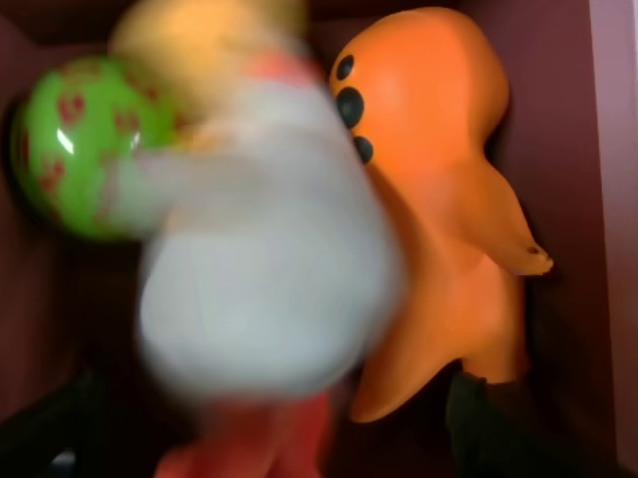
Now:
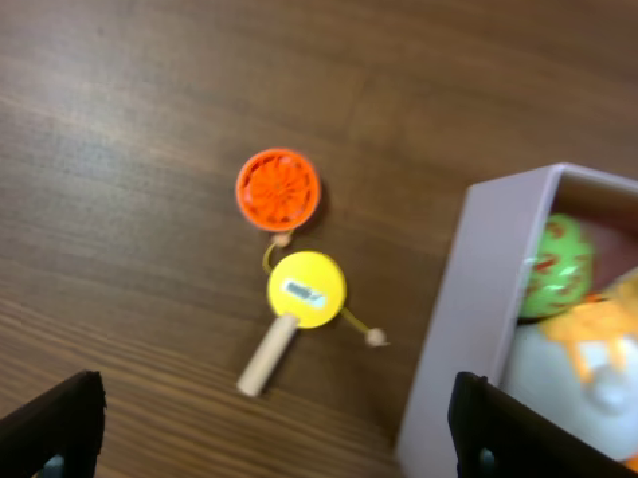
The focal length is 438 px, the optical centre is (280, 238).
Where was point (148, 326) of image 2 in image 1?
out of view
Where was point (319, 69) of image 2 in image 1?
out of view
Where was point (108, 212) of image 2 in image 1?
out of view
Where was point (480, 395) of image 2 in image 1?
on the gripper
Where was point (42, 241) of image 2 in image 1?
out of view
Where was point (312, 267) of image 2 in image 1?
out of view
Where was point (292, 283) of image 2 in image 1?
out of view
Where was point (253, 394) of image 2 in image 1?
out of view
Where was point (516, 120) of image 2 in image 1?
out of view
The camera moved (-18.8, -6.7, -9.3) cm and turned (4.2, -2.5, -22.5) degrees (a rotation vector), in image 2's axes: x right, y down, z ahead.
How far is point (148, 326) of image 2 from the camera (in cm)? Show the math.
Same point in image 1: out of view, so can't triangulate
Depth by eye ≈ 29.4 cm
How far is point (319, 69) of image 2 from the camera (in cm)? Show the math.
Same point in image 1: out of view, so can't triangulate
Depth by eye ≈ 29.8 cm
